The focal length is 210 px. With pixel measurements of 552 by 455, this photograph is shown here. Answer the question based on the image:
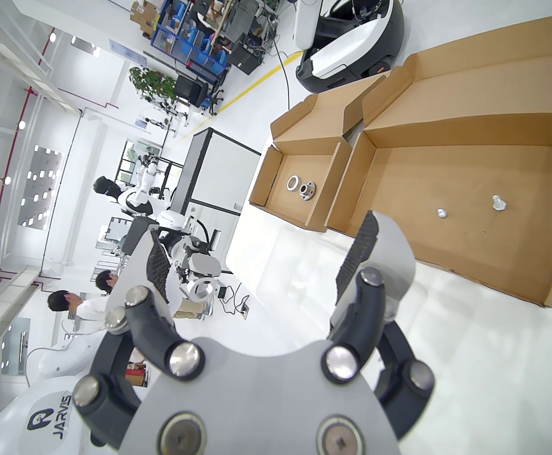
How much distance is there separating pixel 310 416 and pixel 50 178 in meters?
6.976

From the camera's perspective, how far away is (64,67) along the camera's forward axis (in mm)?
4257

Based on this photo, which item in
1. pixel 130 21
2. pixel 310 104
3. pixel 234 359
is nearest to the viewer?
pixel 234 359

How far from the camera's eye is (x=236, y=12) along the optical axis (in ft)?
9.722

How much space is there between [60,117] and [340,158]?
23.094ft

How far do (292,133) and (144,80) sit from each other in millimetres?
5602

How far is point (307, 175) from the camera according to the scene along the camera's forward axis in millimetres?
615

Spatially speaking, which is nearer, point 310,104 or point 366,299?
point 366,299

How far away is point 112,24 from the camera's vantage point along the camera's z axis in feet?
11.221

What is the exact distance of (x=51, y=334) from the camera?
450.5cm

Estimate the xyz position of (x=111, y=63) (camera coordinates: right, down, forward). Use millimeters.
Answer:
(-3674, -3825, 4682)

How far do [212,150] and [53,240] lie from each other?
6301 millimetres

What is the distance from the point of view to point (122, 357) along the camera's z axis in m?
0.072

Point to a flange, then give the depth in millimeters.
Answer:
[308,189], 574 millimeters

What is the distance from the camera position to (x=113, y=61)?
4.679m

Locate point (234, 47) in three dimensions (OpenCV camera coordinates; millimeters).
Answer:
(-459, -2628, 2989)

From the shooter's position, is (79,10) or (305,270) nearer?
(305,270)

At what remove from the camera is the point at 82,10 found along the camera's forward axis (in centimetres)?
308.9
